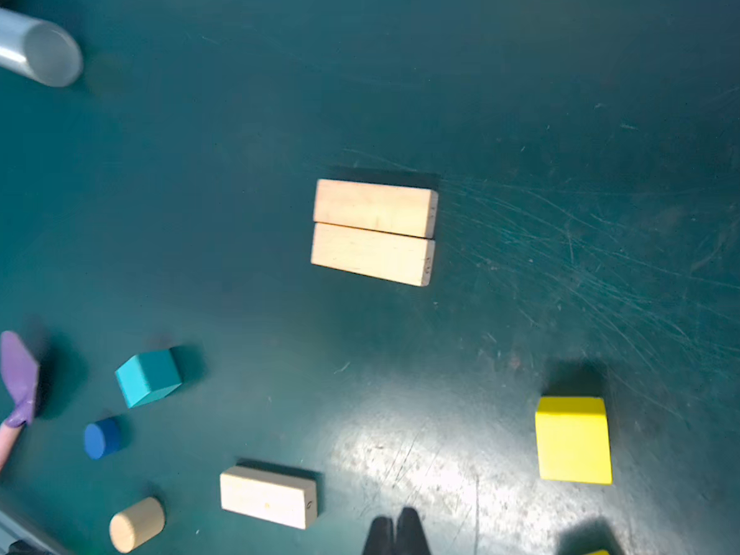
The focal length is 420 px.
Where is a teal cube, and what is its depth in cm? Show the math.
Pixel: (147, 377)
Edge pixels: (139, 354), (157, 400)
Size in the image = √((157 - 139)² + (400 - 354)²) = 49 px
True size ≈ 3.6 cm
Distance from the camera = focal length × true size / size in the image = 420 × 3.6 / 49 = 30.9 cm
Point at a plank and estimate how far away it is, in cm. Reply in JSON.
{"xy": [395, 258], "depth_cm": 24.0}
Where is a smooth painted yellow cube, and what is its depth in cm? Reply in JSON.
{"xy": [569, 418], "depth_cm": 19.0}
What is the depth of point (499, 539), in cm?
23.7
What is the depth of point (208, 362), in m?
0.33
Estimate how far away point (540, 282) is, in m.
0.22
